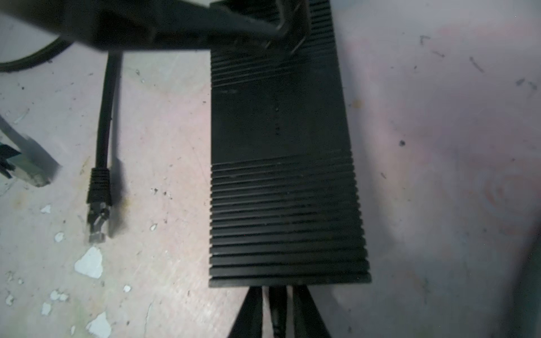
How far is the plug at (277, 304) from the end of the gripper fingers?
approx. 13mm
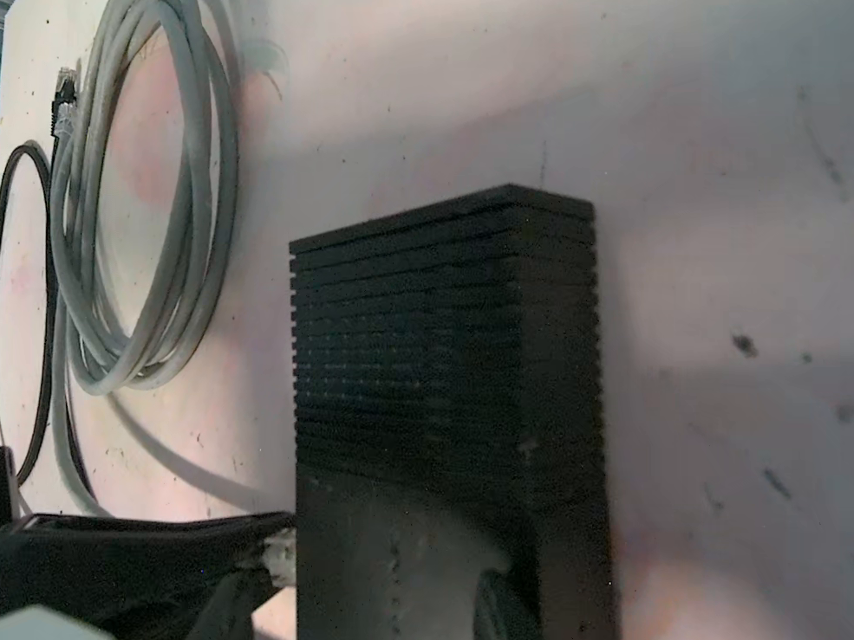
How far is the switch at (408, 358) from the end of the gripper fingers?
approx. 41mm
